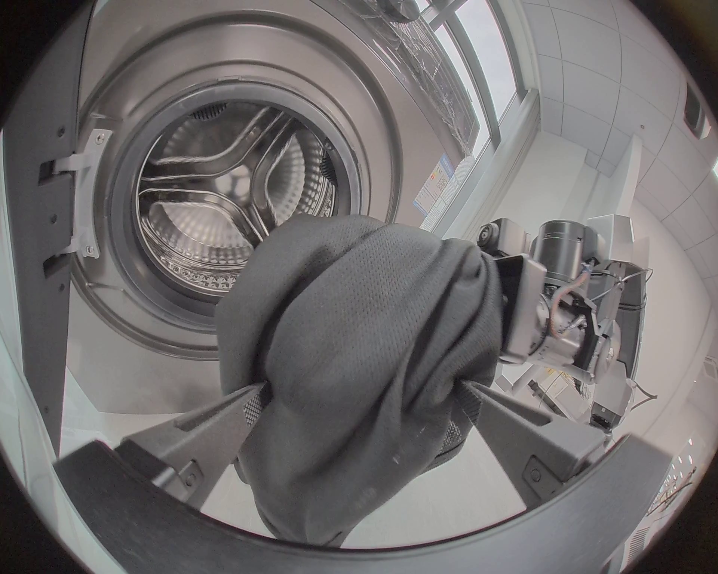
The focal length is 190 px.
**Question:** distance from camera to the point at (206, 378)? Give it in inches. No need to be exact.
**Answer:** The depth is 11 inches.

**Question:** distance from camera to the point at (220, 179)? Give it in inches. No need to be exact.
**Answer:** The depth is 13 inches.

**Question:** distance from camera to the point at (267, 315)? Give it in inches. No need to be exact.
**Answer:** The depth is 3 inches.

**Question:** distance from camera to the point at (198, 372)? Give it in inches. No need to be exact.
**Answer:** The depth is 10 inches.

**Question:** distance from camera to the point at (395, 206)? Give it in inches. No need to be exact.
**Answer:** The depth is 12 inches.

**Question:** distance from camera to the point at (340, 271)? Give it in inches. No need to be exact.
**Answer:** The depth is 3 inches.

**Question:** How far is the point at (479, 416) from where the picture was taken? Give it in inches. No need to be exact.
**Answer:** 3 inches or so.

